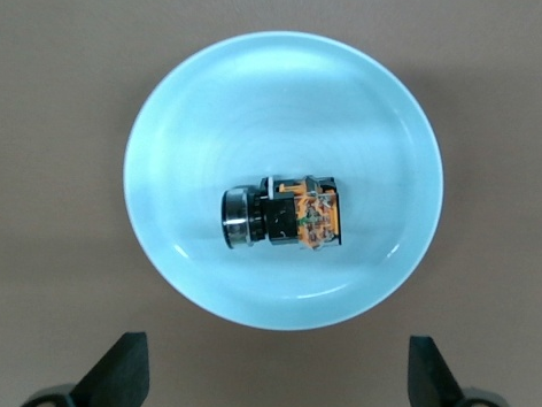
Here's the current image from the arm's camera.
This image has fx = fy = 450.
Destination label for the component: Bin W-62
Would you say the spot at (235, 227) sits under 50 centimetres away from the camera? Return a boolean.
True

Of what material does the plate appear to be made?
The plate appears to be made of smooth, glossy plastic.

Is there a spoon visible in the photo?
No, there is no spoon.

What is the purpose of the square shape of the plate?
The plate is round, not square.

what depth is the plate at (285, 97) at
About 25.7 centimetres.

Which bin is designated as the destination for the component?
Bin W-62

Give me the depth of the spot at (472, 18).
Estimated at 23.3 centimetres.

